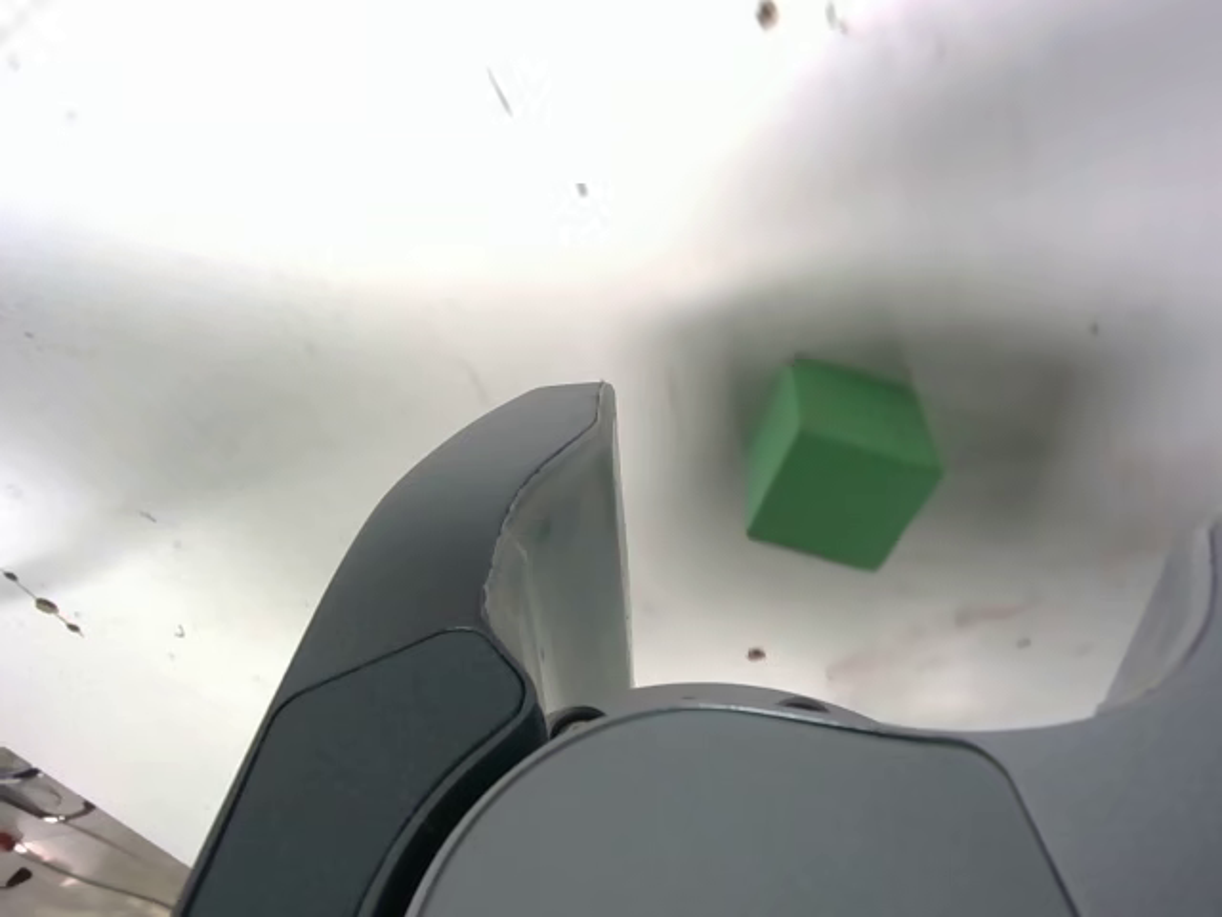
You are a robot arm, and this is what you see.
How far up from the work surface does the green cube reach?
40mm

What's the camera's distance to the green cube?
190mm

